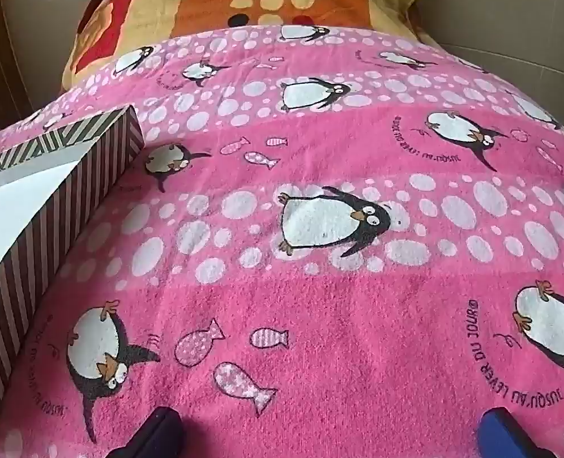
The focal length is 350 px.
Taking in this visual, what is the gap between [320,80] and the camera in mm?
271

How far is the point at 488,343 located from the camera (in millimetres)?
105

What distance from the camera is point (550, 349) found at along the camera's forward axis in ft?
0.323

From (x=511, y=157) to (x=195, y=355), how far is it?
210mm

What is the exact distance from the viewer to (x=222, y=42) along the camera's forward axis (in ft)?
1.125

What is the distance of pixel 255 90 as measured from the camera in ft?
0.897

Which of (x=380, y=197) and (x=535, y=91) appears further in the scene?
(x=535, y=91)

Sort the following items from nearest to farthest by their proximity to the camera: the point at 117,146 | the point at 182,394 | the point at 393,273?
the point at 182,394 < the point at 393,273 < the point at 117,146

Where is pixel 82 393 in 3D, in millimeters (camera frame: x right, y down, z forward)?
(-81, 58, 110)

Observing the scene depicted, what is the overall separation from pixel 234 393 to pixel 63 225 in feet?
0.447

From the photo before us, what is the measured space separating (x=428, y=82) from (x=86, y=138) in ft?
0.905

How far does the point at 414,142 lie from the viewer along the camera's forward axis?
0.199 m

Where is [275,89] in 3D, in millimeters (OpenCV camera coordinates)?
(-8, -115, 270)

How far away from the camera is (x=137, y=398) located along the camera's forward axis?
106 millimetres

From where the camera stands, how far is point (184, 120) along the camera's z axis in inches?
10.49

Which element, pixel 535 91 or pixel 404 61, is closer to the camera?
pixel 404 61

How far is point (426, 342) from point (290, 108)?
7.59 inches

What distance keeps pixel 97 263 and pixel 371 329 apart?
0.456 feet

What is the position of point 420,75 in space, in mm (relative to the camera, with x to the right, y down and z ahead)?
(113, -141, 269)

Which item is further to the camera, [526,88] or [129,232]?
[526,88]

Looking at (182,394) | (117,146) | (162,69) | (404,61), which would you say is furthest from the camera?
(162,69)

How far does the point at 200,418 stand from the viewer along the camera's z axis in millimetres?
99

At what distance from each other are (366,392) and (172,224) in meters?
0.126
